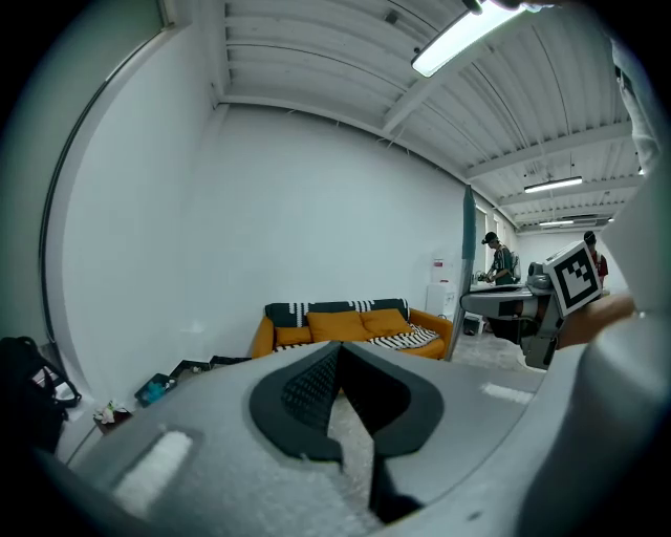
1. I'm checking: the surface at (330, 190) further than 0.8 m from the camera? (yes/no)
yes
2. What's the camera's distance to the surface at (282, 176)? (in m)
1.36
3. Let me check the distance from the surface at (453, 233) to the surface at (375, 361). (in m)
2.95
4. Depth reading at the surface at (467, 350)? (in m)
1.56
